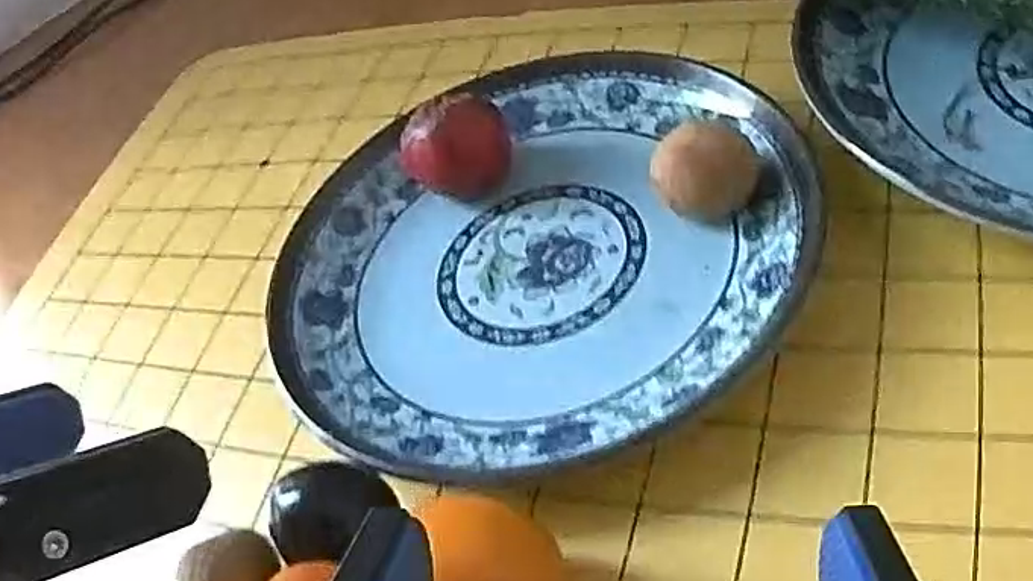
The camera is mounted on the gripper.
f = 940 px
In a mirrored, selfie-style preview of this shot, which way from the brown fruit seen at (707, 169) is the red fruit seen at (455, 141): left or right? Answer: right
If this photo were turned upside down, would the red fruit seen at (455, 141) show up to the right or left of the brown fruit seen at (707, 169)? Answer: right
